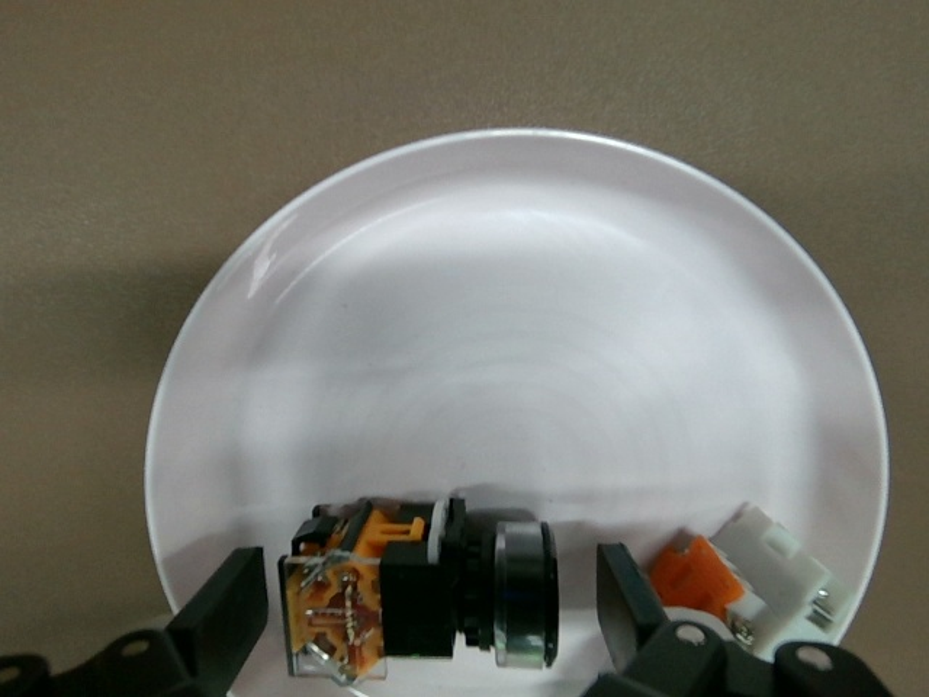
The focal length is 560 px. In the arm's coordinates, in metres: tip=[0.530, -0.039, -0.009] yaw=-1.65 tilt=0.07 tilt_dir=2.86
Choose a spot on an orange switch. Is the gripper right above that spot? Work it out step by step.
Orange switch: pixel (421, 587)
Where the gripper would land: (430, 555)
Gap right in the image ≈ 0.000 m
Gap up in the image ≈ 0.009 m (as if seen from straight overhead; perspective puts the point's pixel below the landing spot)
Image right, in the arm's axes = (cos(yaw), sin(yaw)) = (cos(-1.65), sin(-1.65)) = (-0.079, -0.997)
Image up, in the arm's axes = (-sin(yaw), cos(yaw)) = (0.997, -0.079)
Move = gap right × image right + gap up × image up = 0.000 × (-0.079, -0.997) + 0.009 × (0.997, -0.079) = (0.009, -0.001) m
Goal = tip + move = (0.530, -0.039) + (0.009, -0.001) = (0.539, -0.040) m
Distance to move = √(0.009² + (-0.001)²) = 0.009 m
Lined up (within 0.02 m)? 0.009 < 0.02, so yes
